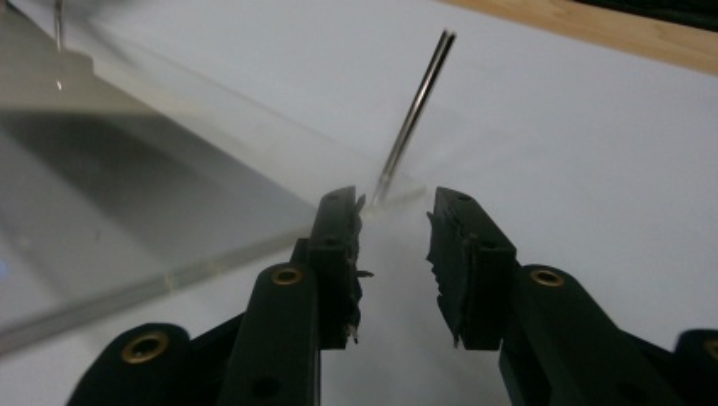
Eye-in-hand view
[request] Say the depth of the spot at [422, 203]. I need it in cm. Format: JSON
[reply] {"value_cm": 17.1}
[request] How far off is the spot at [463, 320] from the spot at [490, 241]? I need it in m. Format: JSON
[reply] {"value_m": 0.018}
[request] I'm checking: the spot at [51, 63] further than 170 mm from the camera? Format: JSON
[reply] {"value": true}
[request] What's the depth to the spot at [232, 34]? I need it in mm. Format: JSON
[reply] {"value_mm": 273}
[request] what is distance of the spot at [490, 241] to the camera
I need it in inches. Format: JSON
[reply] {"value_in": 3.0}
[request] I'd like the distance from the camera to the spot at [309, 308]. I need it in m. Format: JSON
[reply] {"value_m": 0.063}
